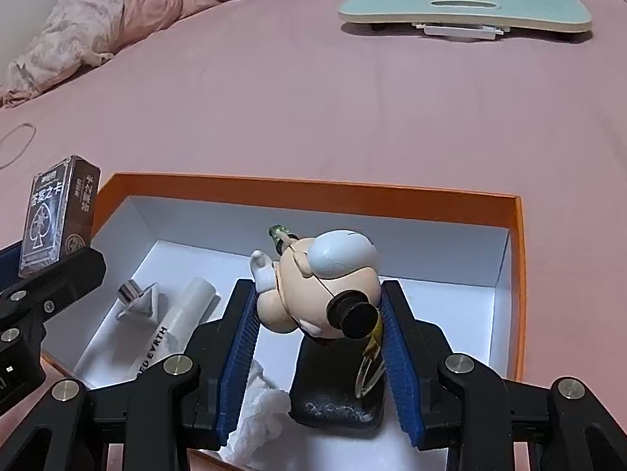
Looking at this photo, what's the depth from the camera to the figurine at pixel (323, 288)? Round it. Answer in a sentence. The distance from the camera to the figurine at pixel (323, 288) is 4 in.
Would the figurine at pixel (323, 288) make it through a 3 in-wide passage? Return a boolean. True
